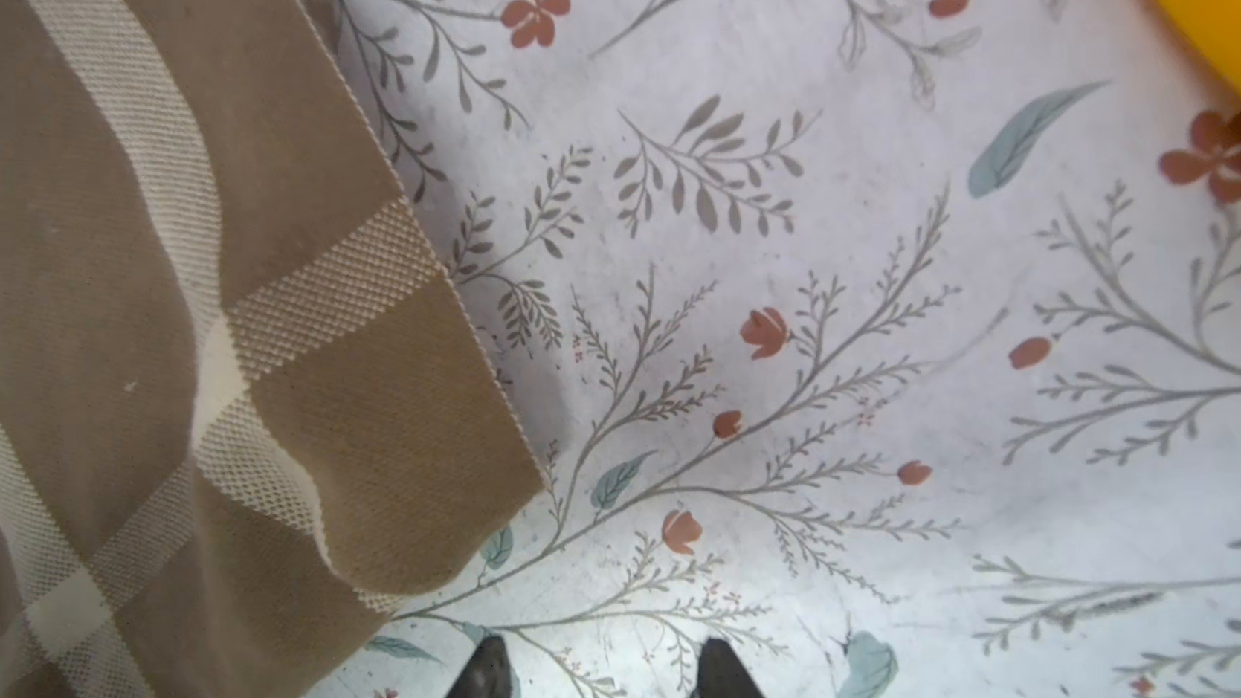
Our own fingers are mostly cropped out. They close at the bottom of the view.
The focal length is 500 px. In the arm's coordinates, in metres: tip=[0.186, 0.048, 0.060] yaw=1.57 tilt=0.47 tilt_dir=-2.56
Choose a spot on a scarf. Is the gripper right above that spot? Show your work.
Scarf: at (129, 335)
Spot straight below the gripper: (656, 557)
Error right in the picture ~ -0.163 m
Error up in the picture ~ 0.059 m
Picture right, in the arm's axes = (cos(yaw), sin(yaw)) = (cos(1.57), sin(1.57)) = (0.001, 1.000)
Picture up, in the arm's axes = (-sin(yaw), cos(yaw)) = (-1.000, 0.001)
Move = error right * picture right + error up * picture up = -0.163 * (0.001, 1.000) + 0.059 * (-1.000, 0.001) = (-0.059, -0.163) m
Goal = tip + move = (0.186, 0.048) + (-0.059, -0.163) = (0.127, -0.115) m
Distance to move = sqrt((-0.059)**2 + (-0.163)**2) = 0.173 m
Lined up (within 0.02 m)? 0.173 >= 0.02, so no
